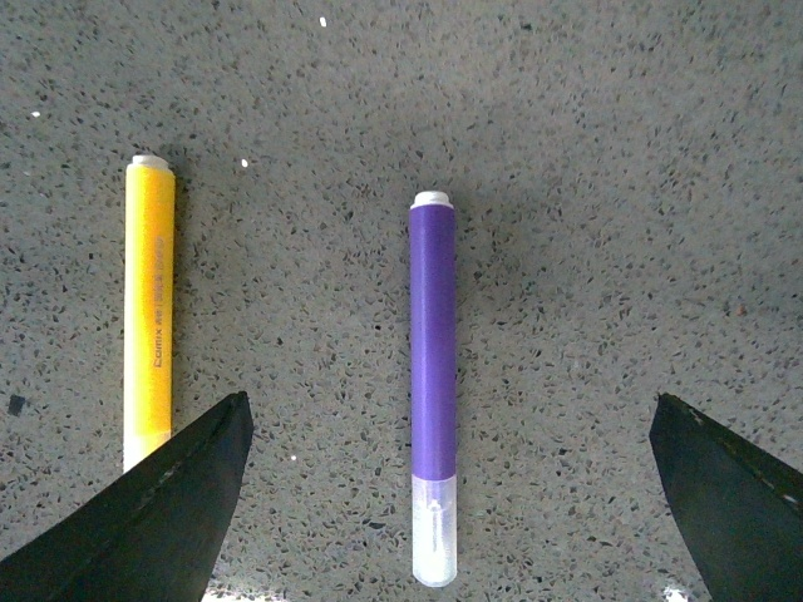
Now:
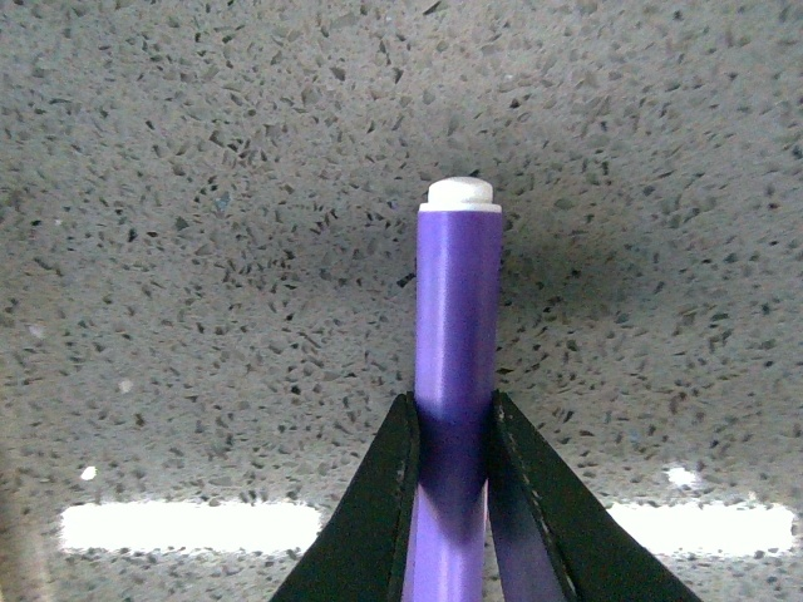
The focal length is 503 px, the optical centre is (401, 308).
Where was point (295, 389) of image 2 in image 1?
[379, 325]
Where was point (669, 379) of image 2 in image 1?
[598, 332]
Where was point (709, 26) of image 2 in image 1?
[613, 145]
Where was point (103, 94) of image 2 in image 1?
[289, 153]
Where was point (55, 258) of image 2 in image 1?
[246, 239]
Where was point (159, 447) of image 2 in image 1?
[290, 357]
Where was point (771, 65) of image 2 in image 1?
[644, 166]
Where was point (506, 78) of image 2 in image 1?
[508, 162]
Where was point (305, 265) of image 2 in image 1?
[392, 252]
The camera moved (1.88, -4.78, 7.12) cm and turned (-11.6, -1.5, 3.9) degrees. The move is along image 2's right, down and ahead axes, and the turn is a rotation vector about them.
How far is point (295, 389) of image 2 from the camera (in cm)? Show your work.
Match in image 1: (379, 325)
Lens distortion: small
With the camera's turn undone = (379, 325) rotated by (11.6, 1.5, -3.9) degrees = (390, 223)
Disparity in y = 223 - 389 = -166 px
Pixels from centre = 223 - 308 = -85 px
Depth = (focal length · move down - pixels from centre · move ahead) / disparity = (503 · (-4.78) - (-85) · 7.12) / (-166) = (-2404.34 - (-605.2)) / (-166) = -1799.14 / (-166) = 10.8 cm
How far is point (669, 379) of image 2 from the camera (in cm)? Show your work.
Match in image 1: (598, 332)
Lens distortion: small
With the camera's turn undone = (598, 332) rotated by (11.6, 1.5, -3.9) degrees = (614, 215)
Disparity in y = 215 - 379 = -164 px
Pixels from centre = 215 - 308 = -93 px
Depth = (focal length · move down - pixels from centre · move ahead) / disparity = (503 · (-4.78) - (-93) · 7.12) / (-164) = (-2404.34 - (-662.16)) / (-164) = -1742.18 / (-164) = 10.6 cm
